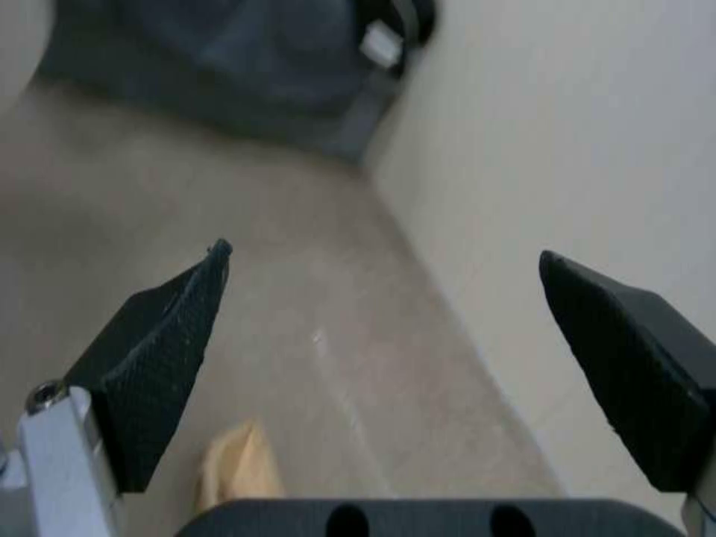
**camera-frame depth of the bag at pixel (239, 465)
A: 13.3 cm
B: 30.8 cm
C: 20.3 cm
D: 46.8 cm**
B

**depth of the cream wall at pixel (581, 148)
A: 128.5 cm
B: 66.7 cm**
B

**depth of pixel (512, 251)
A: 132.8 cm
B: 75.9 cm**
B

